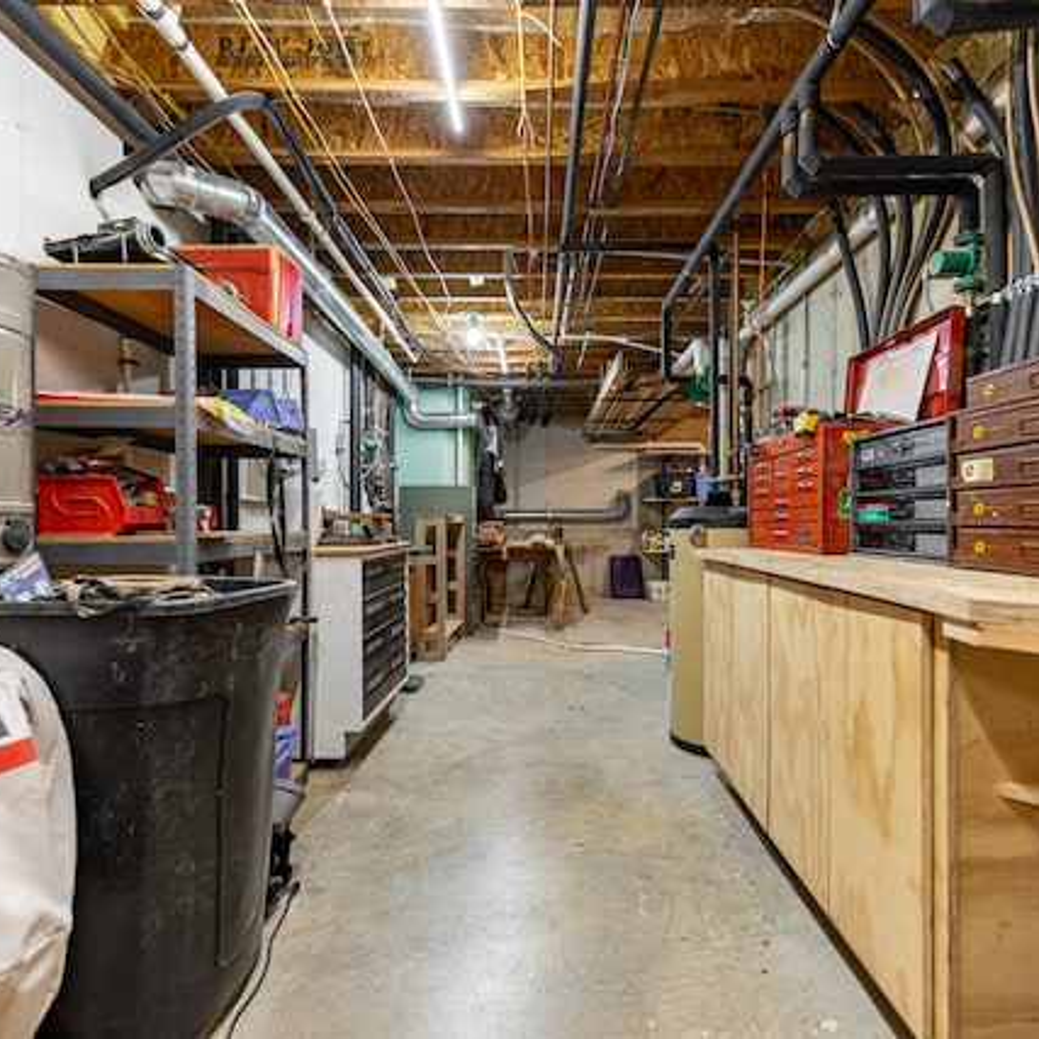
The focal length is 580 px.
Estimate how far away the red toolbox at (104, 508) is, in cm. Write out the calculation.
Endpoints: (36, 503), (172, 503)
Actual size ≈ 35.2 cm
Apparent size = 172 − 36 = 136 px
Distance from the camera = focal length × actual size ÷ apparent size = 580 × 35.2 ÷ 136 = 150.1 cm
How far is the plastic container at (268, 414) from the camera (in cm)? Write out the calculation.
Endpoints: (221, 392), (305, 421)
Actual size ≈ 31.3 cm
Apparent size = √((305 − 221)² + (421 − 392)²) = 89 px
Distance from the camera = focal length × actual size ÷ apparent size = 580 × 31.3 ÷ 89 = 204.0 cm
